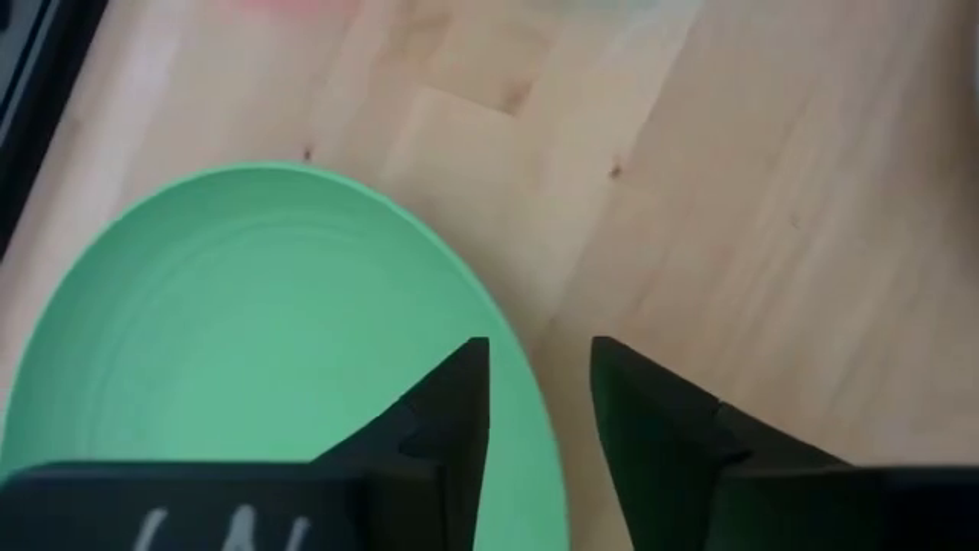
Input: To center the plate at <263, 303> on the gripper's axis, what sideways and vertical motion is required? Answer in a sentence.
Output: The in-plane displacement from the gripper axis to the plate at <263, 303> amounts to 115 mm left and 31 mm down.
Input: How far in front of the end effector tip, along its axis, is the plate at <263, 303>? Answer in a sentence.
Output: The along-axis distance from the fingertips to the plate at <263, 303> works out to 110 mm.
